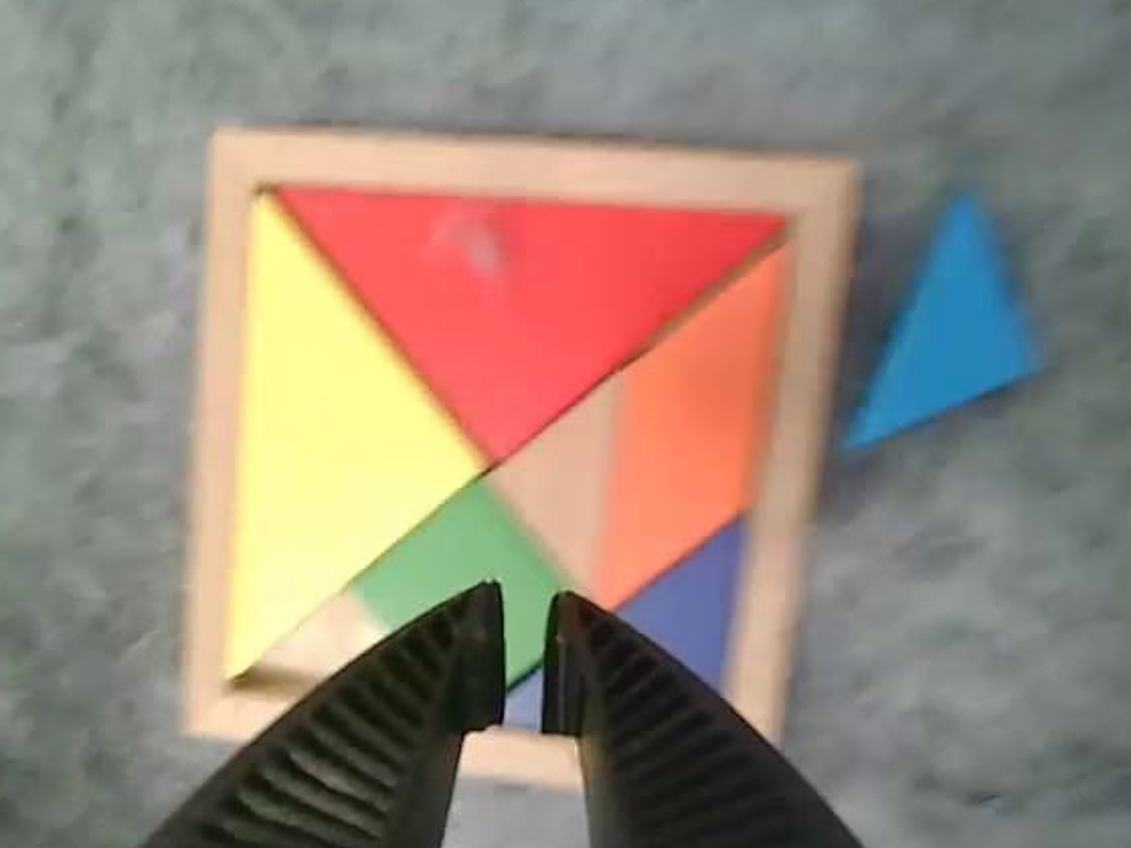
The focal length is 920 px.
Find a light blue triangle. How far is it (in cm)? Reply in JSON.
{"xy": [943, 320], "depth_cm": 16.2}
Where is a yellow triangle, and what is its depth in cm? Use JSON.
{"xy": [326, 442], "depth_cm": 18.3}
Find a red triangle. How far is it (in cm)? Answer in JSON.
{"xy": [520, 298], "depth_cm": 17.1}
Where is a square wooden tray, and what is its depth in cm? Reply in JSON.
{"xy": [520, 166], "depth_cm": 16.8}
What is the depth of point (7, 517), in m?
0.204
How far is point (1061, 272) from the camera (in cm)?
16.5
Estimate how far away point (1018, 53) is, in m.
0.161
